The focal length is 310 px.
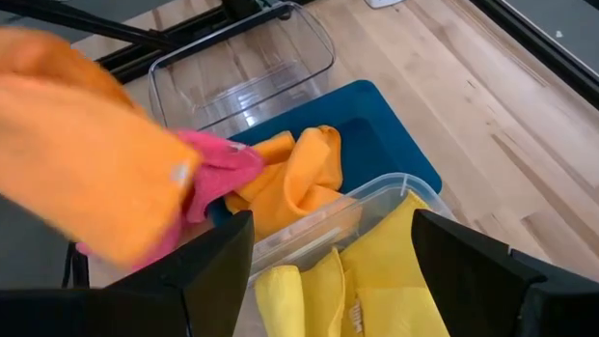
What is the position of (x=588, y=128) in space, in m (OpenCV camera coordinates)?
(0.380, -0.052, 0.401)

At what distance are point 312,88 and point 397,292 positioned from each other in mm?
358

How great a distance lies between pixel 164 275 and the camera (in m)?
0.06

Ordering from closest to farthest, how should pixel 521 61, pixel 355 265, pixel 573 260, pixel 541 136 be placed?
pixel 355 265 < pixel 573 260 < pixel 541 136 < pixel 521 61

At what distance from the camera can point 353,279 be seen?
29.6 cm

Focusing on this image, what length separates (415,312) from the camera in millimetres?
223

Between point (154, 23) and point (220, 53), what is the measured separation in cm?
19.6

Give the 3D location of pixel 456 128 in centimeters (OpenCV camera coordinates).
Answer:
(22.1, -5.6, 43.5)

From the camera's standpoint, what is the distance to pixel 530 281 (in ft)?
0.19

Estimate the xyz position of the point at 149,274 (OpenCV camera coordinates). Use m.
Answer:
(-0.030, 0.021, 0.063)

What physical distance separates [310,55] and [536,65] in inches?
13.72

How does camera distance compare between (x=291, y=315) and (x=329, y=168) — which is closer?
(x=291, y=315)

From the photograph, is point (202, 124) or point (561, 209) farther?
point (202, 124)

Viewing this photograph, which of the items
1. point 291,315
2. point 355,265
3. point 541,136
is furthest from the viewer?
point 541,136

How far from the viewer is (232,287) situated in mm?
83

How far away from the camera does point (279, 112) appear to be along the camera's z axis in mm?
500

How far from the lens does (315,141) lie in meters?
0.39

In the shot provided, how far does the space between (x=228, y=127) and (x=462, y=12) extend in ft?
1.45

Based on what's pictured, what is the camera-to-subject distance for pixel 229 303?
82mm

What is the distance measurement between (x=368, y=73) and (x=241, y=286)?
18.69 inches

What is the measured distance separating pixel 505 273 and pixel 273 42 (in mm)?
577

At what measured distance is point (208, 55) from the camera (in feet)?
1.93

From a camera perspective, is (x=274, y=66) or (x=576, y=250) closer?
(x=576, y=250)
